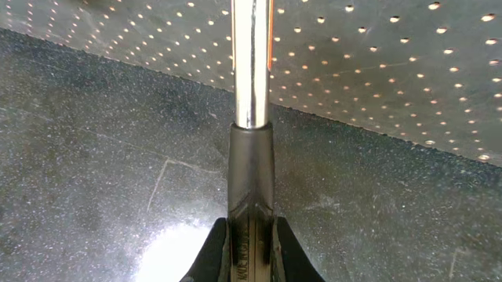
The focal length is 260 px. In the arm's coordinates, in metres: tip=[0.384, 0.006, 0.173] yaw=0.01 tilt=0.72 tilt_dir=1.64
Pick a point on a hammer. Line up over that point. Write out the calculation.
Hammer: pixel (251, 157)
Going straight down, the gripper lands at: (250, 222)
Gap right in the image: about 0.001 m
Gap up in the image: about 0.021 m
Image right, in the arm's axes = (cos(yaw), sin(yaw)) = (cos(0.01), sin(0.01)) = (1.000, 0.010)
Image up, in the arm's axes = (-sin(yaw), cos(yaw)) = (-0.010, 1.000)
Move = gap right * image right + gap up * image up = 0.001 * (1.000, 0.010) + 0.021 * (-0.010, 1.000) = (0.001, 0.021) m
New position = tip + move = (0.384, 0.006) + (0.001, 0.021) = (0.385, 0.027) m
Distance to move = sqrt(0.001^2 + 0.021^2) = 0.021 m
Lined up already (within 0.02 m)? 0.021 >= 0.02, so no
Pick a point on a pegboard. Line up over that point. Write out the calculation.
Pegboard: pixel (392, 78)
Going straight down, the gripper lands at: (250, 222)
Gap right in the image: about 0.097 m
Gap up in the image: about 0.099 m
Image right, in the arm's axes = (cos(yaw), sin(yaw)) = (cos(0.01), sin(0.01)) = (1.000, 0.010)
Image up, in the arm's axes = (-sin(yaw), cos(yaw)) = (-0.010, 1.000)
Move = gap right * image right + gap up * image up = 0.097 * (1.000, 0.010) + 0.099 * (-0.010, 1.000) = (0.096, 0.100) m
New position = tip + move = (0.384, 0.006) + (0.096, 0.100) = (0.480, 0.106) m
Distance to move = sqrt(0.096^2 + 0.100^2) = 0.139 m
Lined up already (within 0.02 m)? 0.139 >= 0.02, so no
